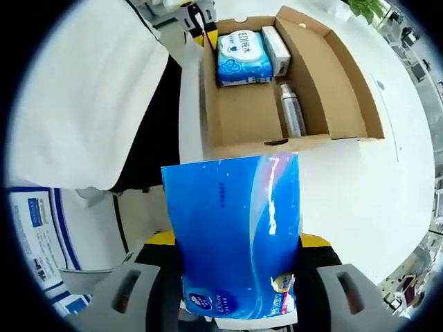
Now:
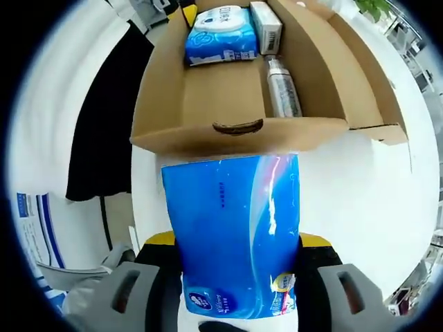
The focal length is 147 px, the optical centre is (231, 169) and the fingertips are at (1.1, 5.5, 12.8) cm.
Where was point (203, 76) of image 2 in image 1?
[232, 96]
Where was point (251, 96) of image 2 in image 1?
[270, 114]
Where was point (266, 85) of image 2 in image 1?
[280, 105]
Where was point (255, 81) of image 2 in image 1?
[272, 102]
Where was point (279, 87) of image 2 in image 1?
[289, 108]
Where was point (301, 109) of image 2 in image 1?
[305, 125]
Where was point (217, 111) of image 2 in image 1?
[247, 128]
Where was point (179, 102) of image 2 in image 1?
[217, 119]
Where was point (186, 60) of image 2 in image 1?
[218, 82]
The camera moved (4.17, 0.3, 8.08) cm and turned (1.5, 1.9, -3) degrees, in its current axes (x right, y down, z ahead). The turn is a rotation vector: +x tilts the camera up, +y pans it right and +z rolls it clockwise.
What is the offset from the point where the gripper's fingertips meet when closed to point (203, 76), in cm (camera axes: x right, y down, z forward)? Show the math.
Same point in image 1: (232, 96)
Lens distortion: too large to triangulate
Depth ~ 18.1 cm
Right of the camera ~ -4.1 cm
Down from the camera ~ -13.7 cm
Offset = (right, down, depth) - fingertips = (-4.1, -13.7, 18.1) - (1.1, 5.5, 12.8) = (-5.2, -19.2, 5.3) cm
Between the fingers? no
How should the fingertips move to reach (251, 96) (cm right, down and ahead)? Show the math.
Same point in image 1: (270, 114)
Lens distortion: small
With the camera's turn undone = (270, 114) rotated by (-1.5, -1.9, 3) degrees = (267, 121)
Shift in y = 121 - 96 = 25 px
Pixels from centre = 121 - 169 = -48 px
Depth = (focal length * move down - pixels from centre * move ahead) / shift = (147 * 0.3 - (-48) * 8.08) / 25 = (44.1 - (-387.84)) / 25 = 431.94 / 25 = 17.3 cm
Right of the camera ~ 2.6 cm
Down from the camera ~ -9.5 cm
Offset = (right, down, depth) - fingertips = (2.6, -9.5, 17.3) - (1.1, 5.5, 12.8) = (1.5, -15.0, 4.5) cm
Between the fingers? no
